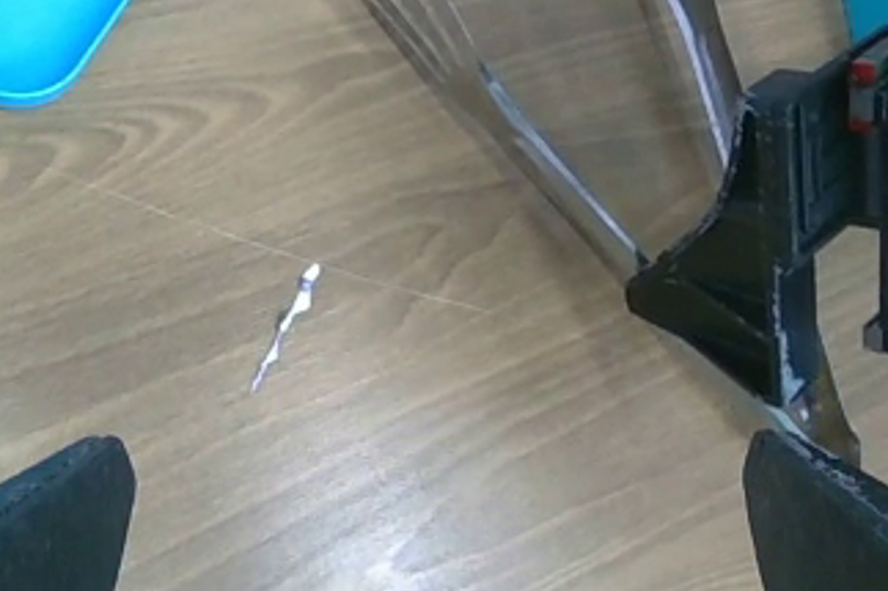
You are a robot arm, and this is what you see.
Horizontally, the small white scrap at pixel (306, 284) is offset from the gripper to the left.
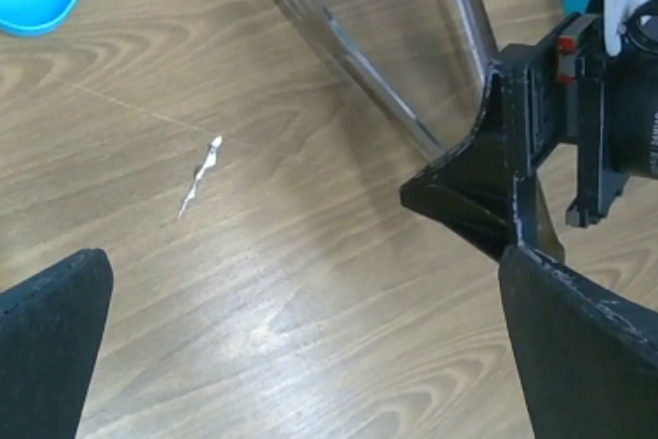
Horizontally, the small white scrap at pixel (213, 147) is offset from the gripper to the left.
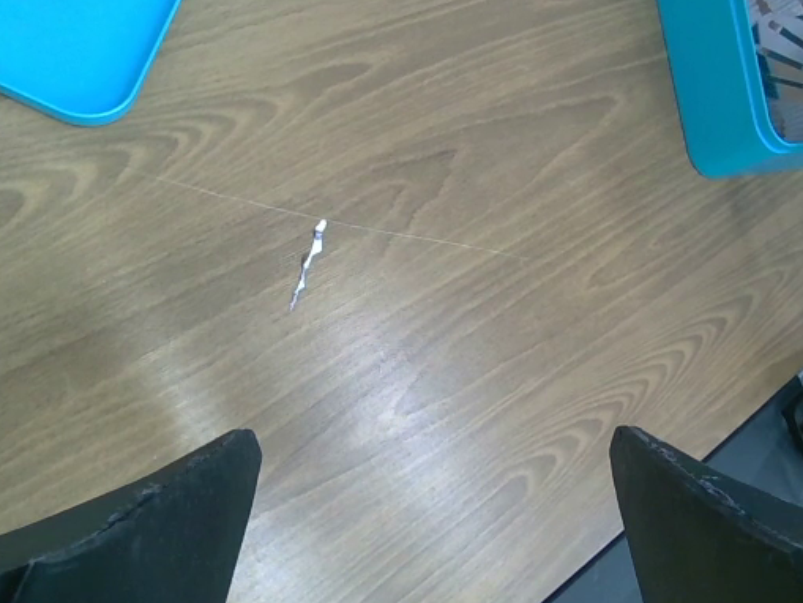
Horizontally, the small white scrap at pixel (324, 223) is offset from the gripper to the left.
